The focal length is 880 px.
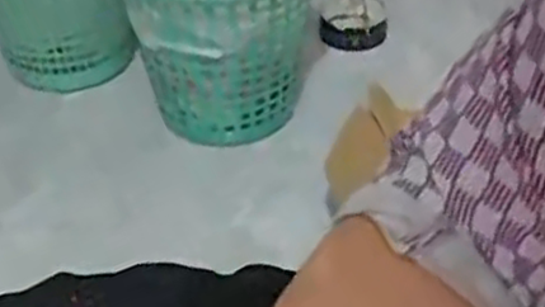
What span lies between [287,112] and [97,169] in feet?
0.810

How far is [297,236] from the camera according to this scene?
1.063 m

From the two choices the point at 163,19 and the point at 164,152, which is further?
the point at 164,152

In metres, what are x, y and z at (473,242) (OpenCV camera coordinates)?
(0.071, 0.031, 0.311)

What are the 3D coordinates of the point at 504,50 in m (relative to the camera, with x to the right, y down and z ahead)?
(0.079, -0.035, 0.298)

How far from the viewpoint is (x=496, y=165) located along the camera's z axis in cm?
30.6

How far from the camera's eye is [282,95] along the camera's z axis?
106.8 cm

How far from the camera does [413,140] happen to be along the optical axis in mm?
335

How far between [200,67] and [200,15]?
0.064m

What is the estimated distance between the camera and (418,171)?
0.325 meters

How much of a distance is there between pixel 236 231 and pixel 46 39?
13.60 inches

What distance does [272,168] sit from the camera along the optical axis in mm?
1164

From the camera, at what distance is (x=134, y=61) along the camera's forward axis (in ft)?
3.876

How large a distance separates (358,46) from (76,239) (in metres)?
0.487

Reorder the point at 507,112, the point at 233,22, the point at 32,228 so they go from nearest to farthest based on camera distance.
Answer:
the point at 507,112 < the point at 233,22 < the point at 32,228

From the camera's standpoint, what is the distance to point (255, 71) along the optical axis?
1009 mm

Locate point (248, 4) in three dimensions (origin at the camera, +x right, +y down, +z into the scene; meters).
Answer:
(-0.025, -0.157, 0.920)

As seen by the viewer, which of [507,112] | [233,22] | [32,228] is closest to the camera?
[507,112]

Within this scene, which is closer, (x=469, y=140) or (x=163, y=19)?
(x=469, y=140)

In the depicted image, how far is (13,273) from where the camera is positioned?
1045 mm

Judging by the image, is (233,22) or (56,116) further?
(56,116)

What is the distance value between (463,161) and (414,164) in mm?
21

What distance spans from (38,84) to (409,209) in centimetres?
93.5
